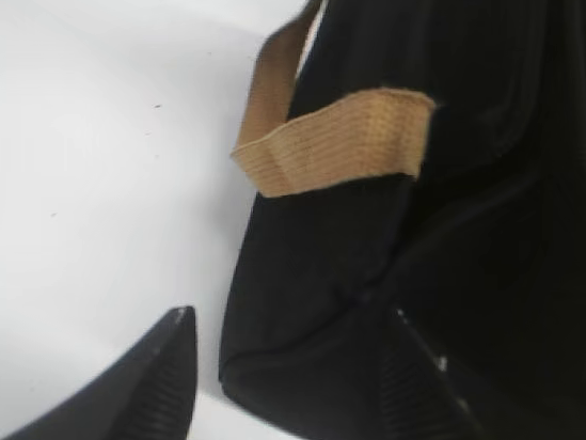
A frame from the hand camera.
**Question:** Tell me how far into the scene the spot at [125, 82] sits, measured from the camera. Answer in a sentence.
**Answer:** Its depth is about 25.9 centimeters.

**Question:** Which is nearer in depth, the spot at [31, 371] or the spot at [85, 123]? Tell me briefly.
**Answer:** The spot at [31, 371].

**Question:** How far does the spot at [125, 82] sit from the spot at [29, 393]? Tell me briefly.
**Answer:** 14.7 centimeters

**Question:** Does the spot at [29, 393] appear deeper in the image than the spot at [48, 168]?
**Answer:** nope

